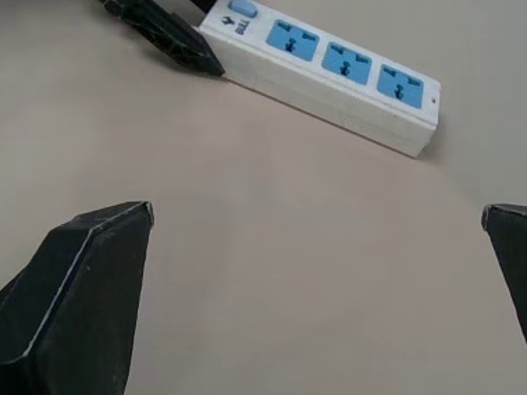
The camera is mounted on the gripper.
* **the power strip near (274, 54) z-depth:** 37.3 centimeters.
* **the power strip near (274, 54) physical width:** 5.9 centimeters.
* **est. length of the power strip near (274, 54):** 17.4 centimeters.
